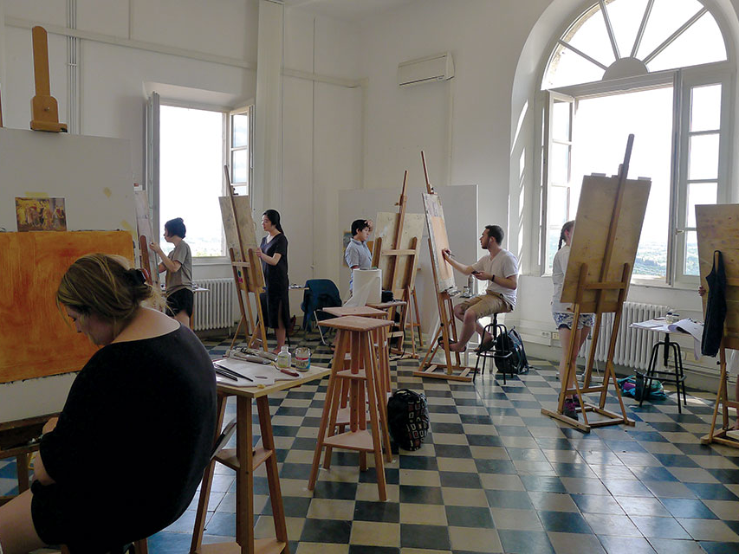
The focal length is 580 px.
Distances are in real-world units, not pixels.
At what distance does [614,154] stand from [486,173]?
1.31m

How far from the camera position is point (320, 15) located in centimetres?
740

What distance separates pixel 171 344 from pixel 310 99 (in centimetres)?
632

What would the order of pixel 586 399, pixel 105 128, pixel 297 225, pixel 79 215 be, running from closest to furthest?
pixel 79 215, pixel 586 399, pixel 105 128, pixel 297 225

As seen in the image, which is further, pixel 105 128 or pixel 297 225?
pixel 297 225

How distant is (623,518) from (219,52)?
6179 millimetres

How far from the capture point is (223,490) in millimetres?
2990

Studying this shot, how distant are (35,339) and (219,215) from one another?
513 centimetres

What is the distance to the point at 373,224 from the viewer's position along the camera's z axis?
7031 mm

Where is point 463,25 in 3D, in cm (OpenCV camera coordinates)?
(107, -284, 653)

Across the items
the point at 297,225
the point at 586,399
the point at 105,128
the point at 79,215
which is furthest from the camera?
the point at 297,225

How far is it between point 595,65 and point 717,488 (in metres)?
4.24

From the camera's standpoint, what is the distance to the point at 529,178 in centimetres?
624

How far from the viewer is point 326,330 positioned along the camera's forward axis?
687 cm

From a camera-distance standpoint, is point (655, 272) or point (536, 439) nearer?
point (536, 439)

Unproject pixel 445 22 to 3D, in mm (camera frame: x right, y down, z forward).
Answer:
(886, -2966, 6713)

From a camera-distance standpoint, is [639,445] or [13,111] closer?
[639,445]

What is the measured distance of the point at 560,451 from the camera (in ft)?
11.6

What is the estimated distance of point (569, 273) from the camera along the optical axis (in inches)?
151

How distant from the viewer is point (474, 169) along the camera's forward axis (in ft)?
21.2

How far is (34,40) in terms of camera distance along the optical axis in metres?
2.21

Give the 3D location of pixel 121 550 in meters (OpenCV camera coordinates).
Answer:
(-0.72, 0.79, 1.66)

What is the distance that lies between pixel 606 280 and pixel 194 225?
4.80 m
